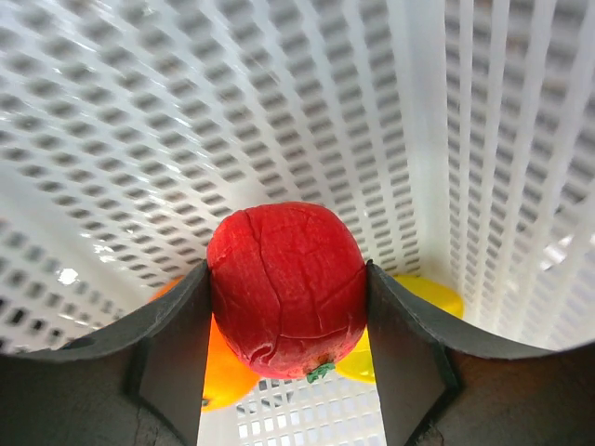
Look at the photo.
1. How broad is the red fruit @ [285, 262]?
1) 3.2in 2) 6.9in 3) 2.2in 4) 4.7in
3
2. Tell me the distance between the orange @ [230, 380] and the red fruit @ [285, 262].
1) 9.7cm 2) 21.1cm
1
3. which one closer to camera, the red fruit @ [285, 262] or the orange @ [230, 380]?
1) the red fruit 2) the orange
1
